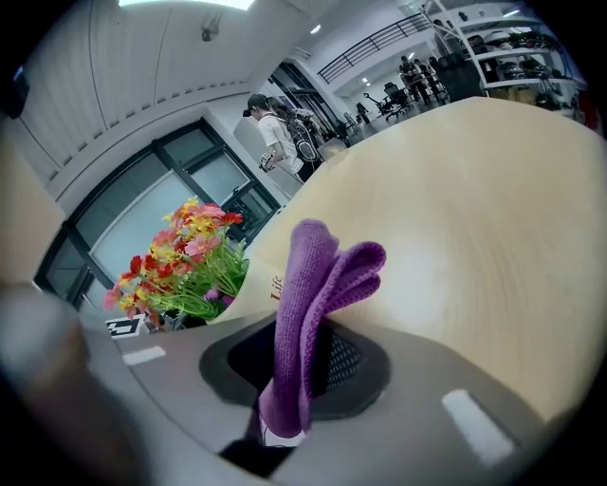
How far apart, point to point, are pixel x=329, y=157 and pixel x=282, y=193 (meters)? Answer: Around 1.98 m
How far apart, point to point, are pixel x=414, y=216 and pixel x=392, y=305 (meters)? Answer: Around 0.14 m
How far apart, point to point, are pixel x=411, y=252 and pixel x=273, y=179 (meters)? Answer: Around 2.49 m
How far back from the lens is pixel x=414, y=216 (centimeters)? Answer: Around 18 cm
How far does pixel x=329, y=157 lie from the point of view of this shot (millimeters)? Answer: Around 647 mm
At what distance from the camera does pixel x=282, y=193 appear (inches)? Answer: Around 99 in
